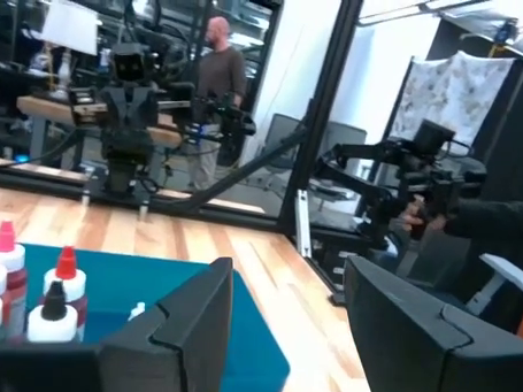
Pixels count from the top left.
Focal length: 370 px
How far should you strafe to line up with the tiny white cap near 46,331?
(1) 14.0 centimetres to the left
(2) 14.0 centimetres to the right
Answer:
(1)
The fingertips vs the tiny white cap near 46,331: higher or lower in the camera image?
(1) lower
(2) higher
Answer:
(2)
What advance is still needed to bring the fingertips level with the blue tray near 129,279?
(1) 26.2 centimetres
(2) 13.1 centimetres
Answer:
(1)
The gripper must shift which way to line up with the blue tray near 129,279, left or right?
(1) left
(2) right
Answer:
(1)
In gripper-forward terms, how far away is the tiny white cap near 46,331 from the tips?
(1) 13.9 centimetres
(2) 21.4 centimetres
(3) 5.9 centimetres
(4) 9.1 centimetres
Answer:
(4)
